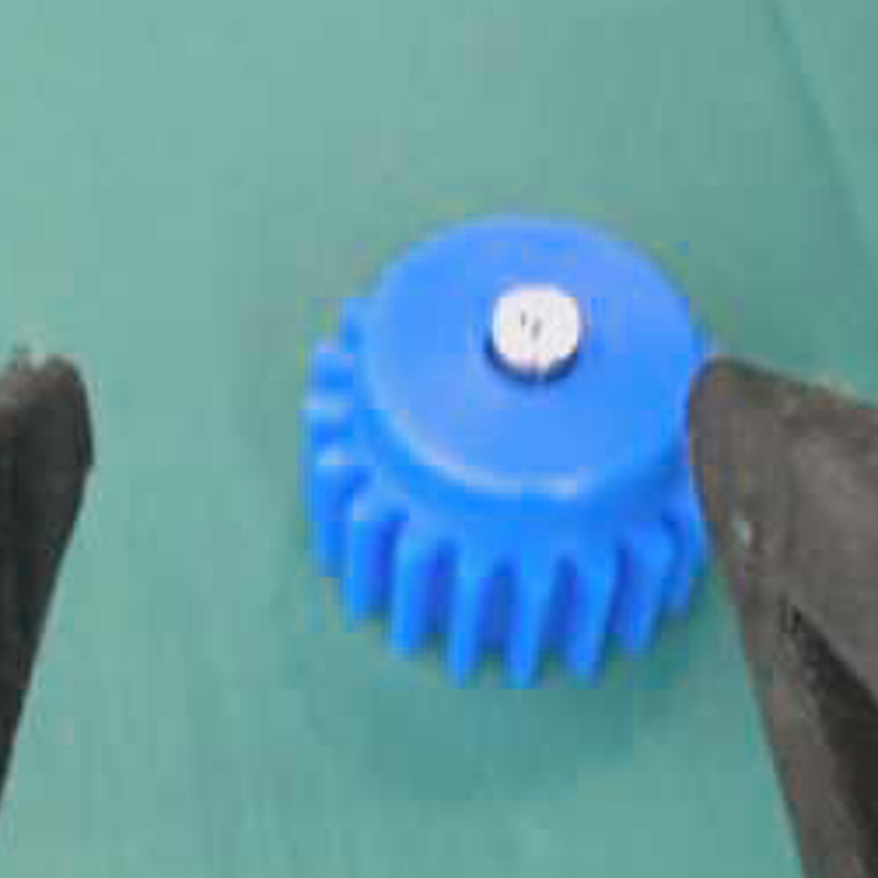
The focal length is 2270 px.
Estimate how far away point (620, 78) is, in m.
0.41
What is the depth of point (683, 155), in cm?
40.5
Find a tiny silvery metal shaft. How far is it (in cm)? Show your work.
Position in the image: (540, 330)
Opposite edges: (491, 332), (582, 332)
Size in the image = 582 − 491 = 91 px
Actual size ≈ 1.3 cm
Distance from the camera = focal length × actual size ÷ size in the image = 2270 × 1.3 ÷ 91 = 32.4 cm
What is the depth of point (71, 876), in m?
0.32
